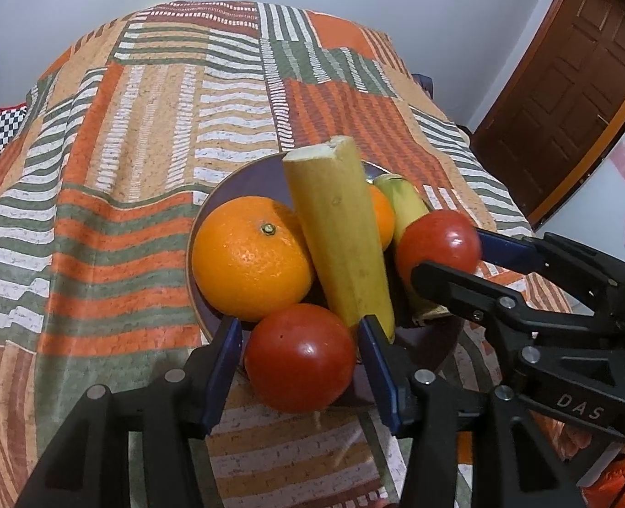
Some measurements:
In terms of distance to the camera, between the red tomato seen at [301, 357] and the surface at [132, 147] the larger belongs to the surface at [132, 147].
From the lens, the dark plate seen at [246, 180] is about 19.6 cm away.
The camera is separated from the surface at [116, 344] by 12.7 cm.
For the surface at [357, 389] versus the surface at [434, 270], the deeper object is the surface at [357, 389].
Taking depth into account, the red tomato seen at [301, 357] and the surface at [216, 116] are 23.9 cm apart.
